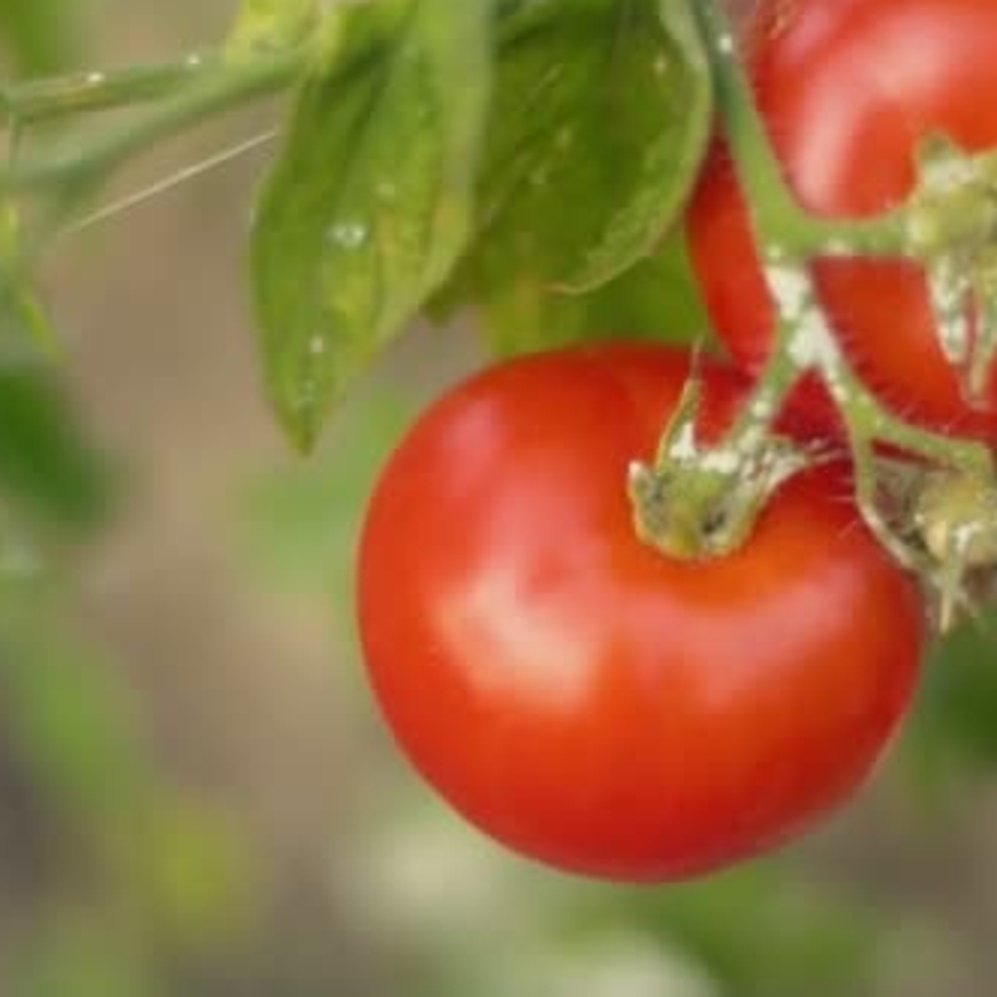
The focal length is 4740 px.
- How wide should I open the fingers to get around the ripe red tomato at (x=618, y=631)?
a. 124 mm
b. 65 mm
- b.
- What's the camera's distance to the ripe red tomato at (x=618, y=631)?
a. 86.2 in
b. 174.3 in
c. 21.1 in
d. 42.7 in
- c.
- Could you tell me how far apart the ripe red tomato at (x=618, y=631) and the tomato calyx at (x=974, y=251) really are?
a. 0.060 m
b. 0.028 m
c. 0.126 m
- a.
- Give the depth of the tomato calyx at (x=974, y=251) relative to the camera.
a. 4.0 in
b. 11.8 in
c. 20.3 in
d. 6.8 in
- c.
